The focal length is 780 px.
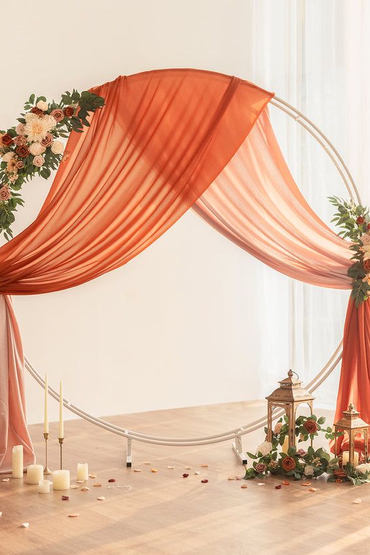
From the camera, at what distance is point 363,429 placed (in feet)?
13.2

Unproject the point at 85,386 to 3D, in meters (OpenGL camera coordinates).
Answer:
(-0.77, -0.84, -6.05)

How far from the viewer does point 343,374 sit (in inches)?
170

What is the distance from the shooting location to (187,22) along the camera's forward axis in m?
6.59

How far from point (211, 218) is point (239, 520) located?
1.71 metres

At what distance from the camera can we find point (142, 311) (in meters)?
6.37

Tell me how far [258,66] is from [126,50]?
54.8 inches

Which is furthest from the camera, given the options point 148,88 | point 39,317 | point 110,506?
point 39,317

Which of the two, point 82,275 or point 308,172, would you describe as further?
point 308,172

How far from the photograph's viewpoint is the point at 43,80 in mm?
5842

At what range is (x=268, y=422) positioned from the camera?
4.18 meters

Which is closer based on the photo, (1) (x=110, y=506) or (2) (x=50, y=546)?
(2) (x=50, y=546)

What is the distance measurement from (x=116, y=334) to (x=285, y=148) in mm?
2252

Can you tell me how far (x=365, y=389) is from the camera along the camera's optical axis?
4.24 metres

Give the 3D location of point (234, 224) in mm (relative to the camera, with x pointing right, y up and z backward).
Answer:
(274, 293, -4322)

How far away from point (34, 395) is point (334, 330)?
2.48 meters

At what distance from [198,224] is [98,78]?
151 centimetres

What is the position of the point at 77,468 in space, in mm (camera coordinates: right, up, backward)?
(-562, -995, -4119)

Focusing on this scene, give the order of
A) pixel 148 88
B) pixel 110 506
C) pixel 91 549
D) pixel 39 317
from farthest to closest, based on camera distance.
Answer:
pixel 39 317 > pixel 148 88 > pixel 110 506 > pixel 91 549

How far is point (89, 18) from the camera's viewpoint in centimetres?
605

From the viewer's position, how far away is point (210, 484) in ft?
12.8

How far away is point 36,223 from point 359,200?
178cm

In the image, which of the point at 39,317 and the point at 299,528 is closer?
the point at 299,528
